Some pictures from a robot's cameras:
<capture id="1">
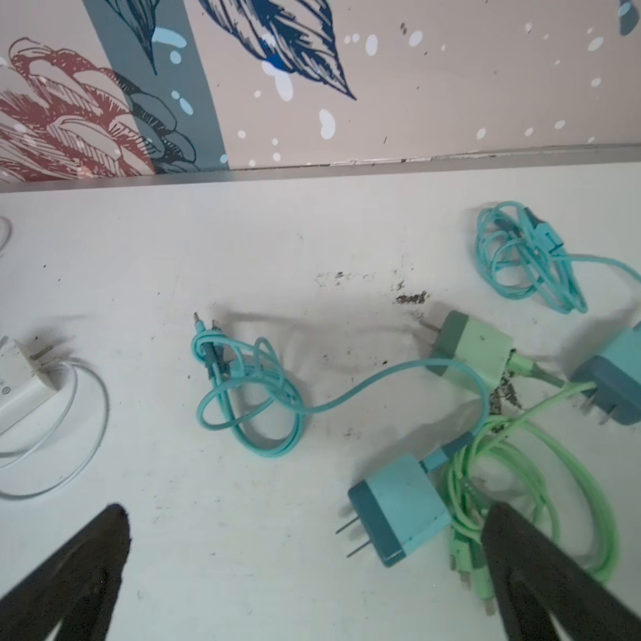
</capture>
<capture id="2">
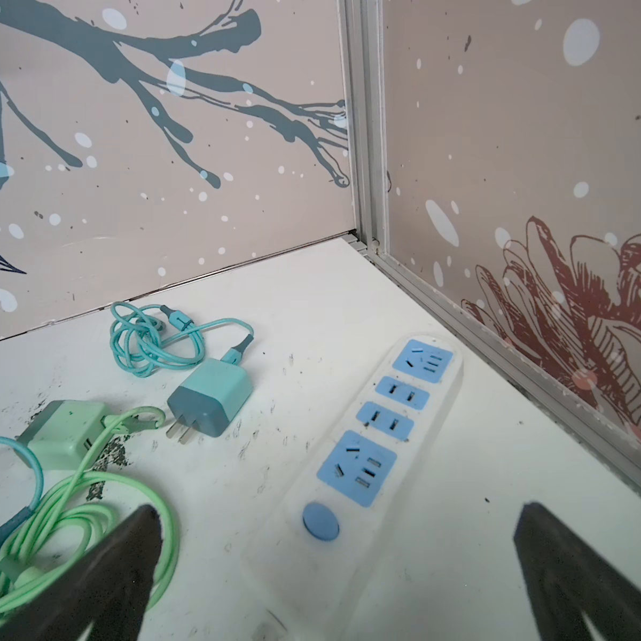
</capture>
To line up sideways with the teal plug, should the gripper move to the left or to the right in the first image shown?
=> right
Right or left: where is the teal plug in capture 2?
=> left
